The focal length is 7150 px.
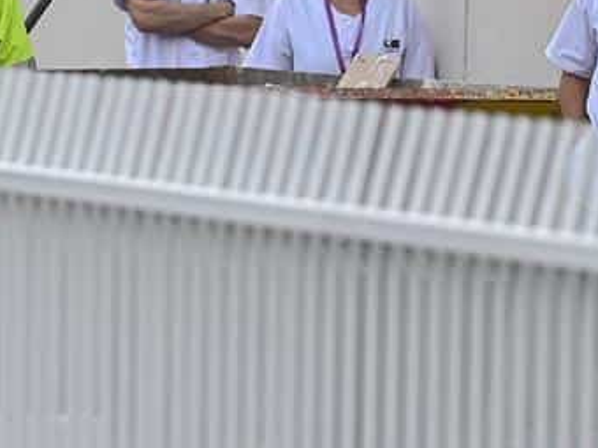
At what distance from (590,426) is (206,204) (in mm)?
1378

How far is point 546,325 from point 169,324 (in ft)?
5.30

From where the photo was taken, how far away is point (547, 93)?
77.4 ft

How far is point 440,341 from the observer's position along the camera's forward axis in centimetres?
1206

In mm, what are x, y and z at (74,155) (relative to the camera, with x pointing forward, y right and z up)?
(13396, -420, 128)

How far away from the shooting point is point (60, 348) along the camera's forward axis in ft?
44.5

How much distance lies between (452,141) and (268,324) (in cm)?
93

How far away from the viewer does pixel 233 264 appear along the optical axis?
42.0ft

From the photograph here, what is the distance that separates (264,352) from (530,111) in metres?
10.5

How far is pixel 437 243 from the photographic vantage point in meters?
11.9

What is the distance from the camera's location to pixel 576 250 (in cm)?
1139

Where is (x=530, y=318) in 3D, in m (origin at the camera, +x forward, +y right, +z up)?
(11.72, 0.38, -0.16)

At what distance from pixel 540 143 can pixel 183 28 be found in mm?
14262

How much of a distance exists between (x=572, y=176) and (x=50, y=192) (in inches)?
84.2

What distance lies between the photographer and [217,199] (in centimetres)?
1270

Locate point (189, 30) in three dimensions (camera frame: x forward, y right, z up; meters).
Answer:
(25.88, -0.40, 0.70)

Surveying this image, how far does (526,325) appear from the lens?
38.5 ft

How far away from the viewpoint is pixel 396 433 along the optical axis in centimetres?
1226
